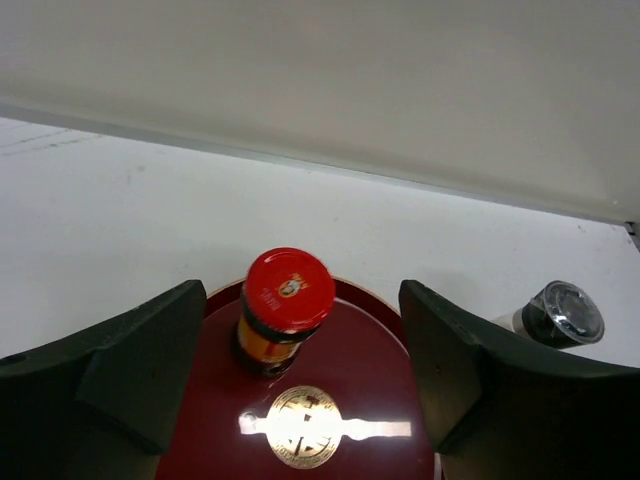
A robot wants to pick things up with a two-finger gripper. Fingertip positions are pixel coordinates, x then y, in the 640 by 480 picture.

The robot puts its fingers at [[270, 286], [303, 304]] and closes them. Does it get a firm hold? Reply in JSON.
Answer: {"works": false, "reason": "too_narrow"}

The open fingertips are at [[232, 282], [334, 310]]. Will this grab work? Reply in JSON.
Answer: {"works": true}

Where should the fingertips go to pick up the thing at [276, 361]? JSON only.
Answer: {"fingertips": [[231, 279], [333, 328]]}

